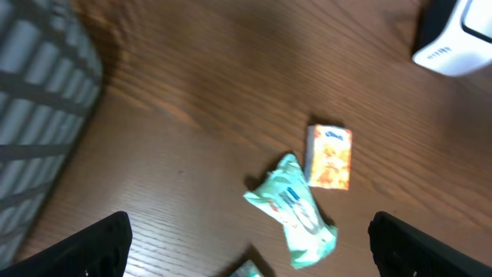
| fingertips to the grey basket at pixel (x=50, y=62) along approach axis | 0.076 metres |
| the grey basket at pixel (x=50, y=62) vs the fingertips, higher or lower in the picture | higher |
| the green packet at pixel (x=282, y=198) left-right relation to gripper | right |
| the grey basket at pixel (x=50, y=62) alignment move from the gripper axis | left: 0.113 metres / up: 0.049 metres |
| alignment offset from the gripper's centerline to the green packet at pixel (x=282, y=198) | right: 0.038 metres / down: 0.108 metres |
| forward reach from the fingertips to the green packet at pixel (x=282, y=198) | 0.147 metres |
